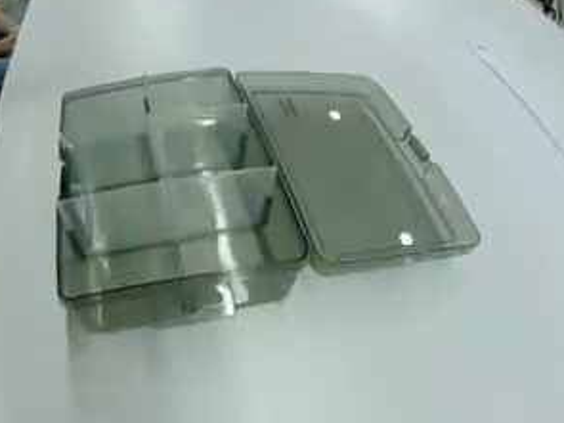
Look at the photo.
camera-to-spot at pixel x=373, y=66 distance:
39.1 centimeters
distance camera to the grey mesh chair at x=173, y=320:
no grey mesh chair in this image
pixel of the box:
x=178, y=200
